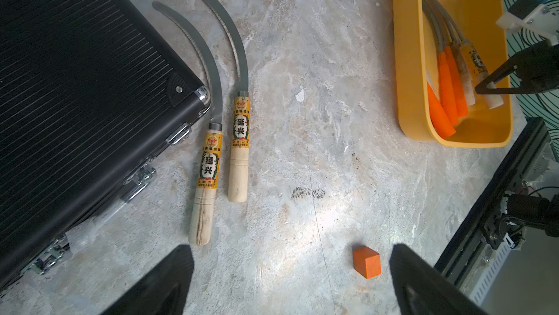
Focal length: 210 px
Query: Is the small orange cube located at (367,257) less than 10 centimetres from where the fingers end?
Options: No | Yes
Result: No
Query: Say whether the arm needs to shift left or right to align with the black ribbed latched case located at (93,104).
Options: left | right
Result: left
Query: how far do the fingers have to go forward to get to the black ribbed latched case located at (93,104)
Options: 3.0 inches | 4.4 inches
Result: 4.4 inches
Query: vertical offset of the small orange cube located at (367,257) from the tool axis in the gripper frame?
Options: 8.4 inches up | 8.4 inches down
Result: 8.4 inches down
